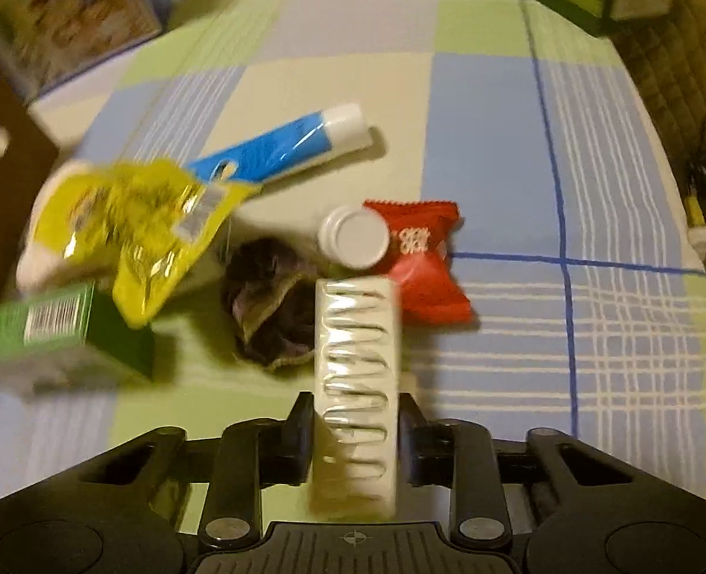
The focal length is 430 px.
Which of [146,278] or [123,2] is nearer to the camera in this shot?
[146,278]

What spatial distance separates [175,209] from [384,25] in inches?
9.60

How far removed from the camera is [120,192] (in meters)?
0.18

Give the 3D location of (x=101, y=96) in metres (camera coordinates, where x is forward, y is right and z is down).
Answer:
(0.340, -0.244, -0.187)

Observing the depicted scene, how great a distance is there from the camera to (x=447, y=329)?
19.4 cm

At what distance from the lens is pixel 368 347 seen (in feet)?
0.45

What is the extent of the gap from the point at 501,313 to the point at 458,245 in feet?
0.14

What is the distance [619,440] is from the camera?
157 mm

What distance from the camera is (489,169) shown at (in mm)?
231

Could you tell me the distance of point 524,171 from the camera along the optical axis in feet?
0.74

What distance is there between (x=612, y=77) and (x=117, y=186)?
0.33 meters

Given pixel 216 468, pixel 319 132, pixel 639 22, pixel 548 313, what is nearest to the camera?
pixel 216 468

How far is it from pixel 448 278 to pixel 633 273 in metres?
0.10

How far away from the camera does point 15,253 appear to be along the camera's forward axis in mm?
269

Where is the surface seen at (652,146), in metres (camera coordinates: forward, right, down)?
(0.223, 0.195, -0.093)

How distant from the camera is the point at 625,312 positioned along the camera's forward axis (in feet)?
0.60

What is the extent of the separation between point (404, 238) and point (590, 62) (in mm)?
231

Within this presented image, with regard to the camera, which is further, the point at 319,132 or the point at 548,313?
the point at 319,132

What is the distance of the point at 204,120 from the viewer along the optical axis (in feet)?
0.95

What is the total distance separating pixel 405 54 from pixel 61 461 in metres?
0.35

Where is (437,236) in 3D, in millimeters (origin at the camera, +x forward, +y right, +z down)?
(197, 39, -23)

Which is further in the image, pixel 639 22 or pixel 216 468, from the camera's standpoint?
pixel 639 22

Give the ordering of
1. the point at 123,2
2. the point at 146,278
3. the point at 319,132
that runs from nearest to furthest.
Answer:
the point at 146,278 < the point at 319,132 < the point at 123,2
